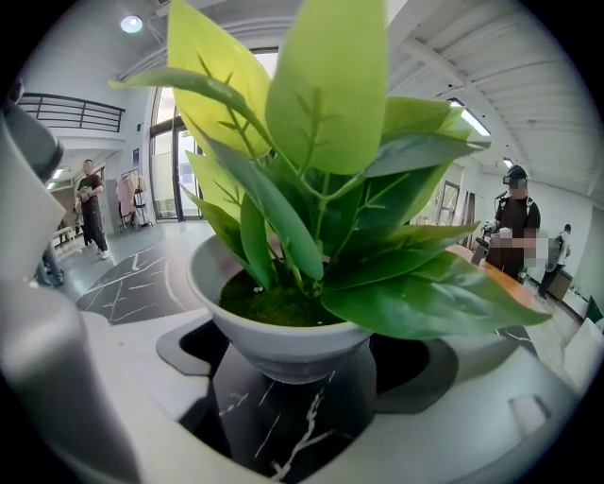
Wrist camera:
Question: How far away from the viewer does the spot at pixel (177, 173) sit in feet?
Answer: 8.9

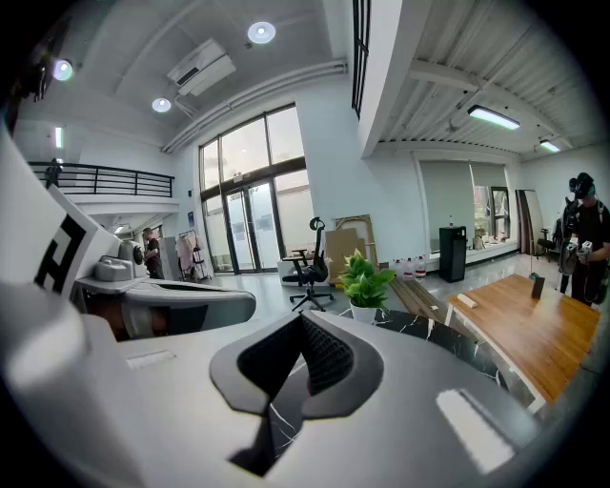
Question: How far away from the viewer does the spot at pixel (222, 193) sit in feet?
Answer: 12.2

